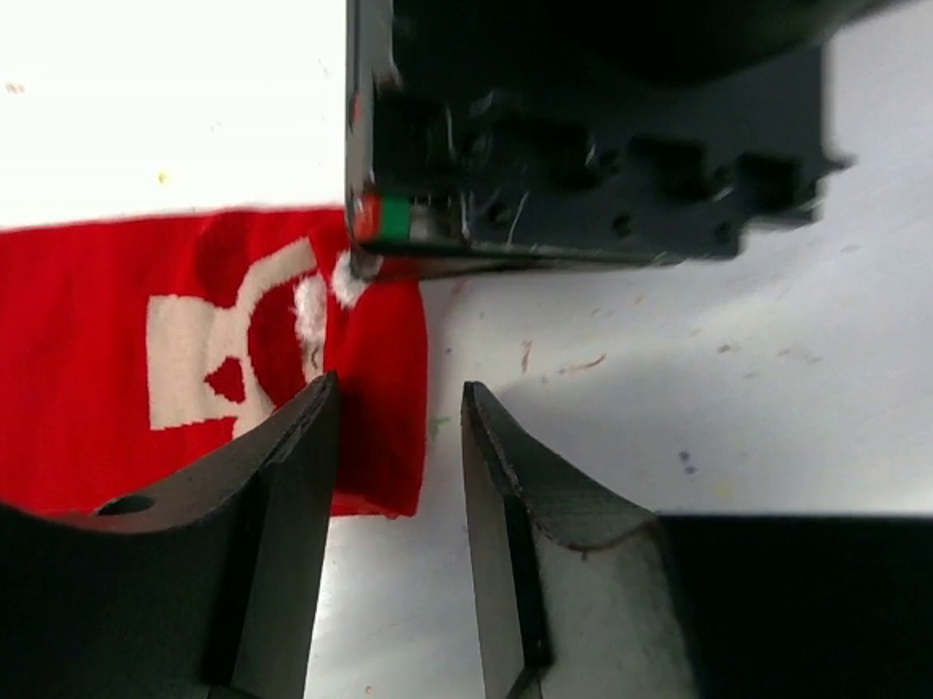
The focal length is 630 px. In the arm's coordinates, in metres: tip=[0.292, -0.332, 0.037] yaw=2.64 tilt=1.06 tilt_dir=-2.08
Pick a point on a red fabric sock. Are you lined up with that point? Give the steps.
Red fabric sock: pixel (98, 354)
Going straight down, the gripper lands at: (402, 397)
Offset right in the image ≈ -0.081 m
Offset up in the image ≈ 0.010 m
Image right, in the arm's axes = (cos(yaw), sin(yaw)) = (cos(2.64), sin(2.64)) = (-0.877, 0.481)
Image up, in the arm's axes = (-sin(yaw), cos(yaw)) = (-0.481, -0.877)
Move = offset right · image right + offset up · image up = -0.081 · (-0.877, 0.481) + 0.010 · (-0.481, -0.877) = (0.066, -0.048) m
Goal = tip + move = (0.292, -0.332) + (0.066, -0.048) = (0.358, -0.380) m
Length of the move = √(0.066² + (-0.048)²) = 0.082 m
Lined up (within 0.02 m)? 0.082 ≥ 0.02, so no
